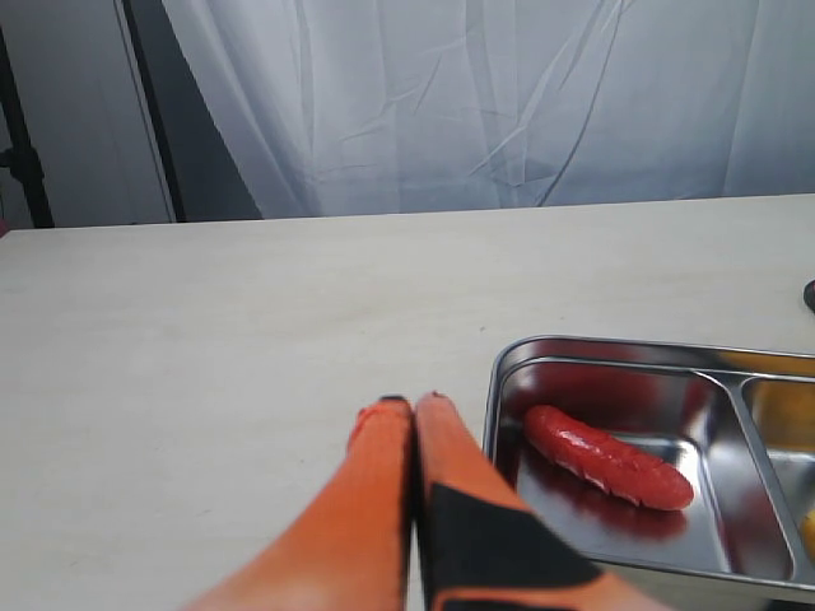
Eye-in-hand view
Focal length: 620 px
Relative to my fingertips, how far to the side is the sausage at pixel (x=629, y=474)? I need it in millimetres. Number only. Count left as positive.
-118
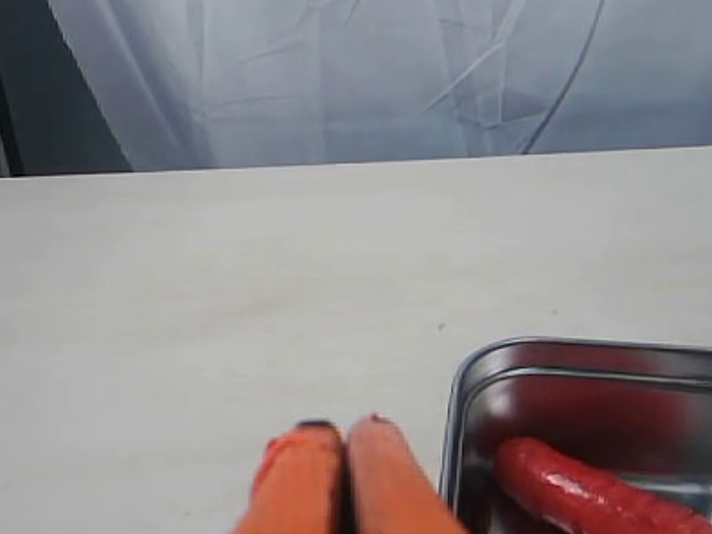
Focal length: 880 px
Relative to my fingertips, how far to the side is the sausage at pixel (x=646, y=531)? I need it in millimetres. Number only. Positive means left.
-117
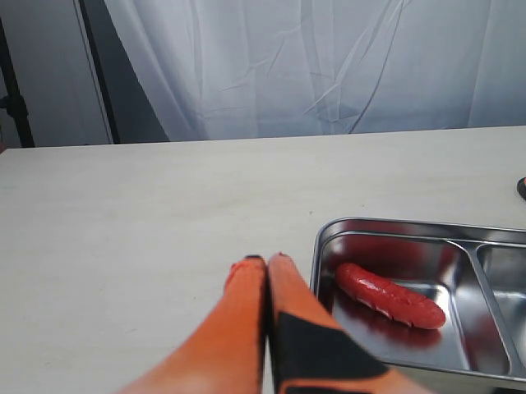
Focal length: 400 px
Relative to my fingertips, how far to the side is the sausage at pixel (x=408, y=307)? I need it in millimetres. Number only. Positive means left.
-119
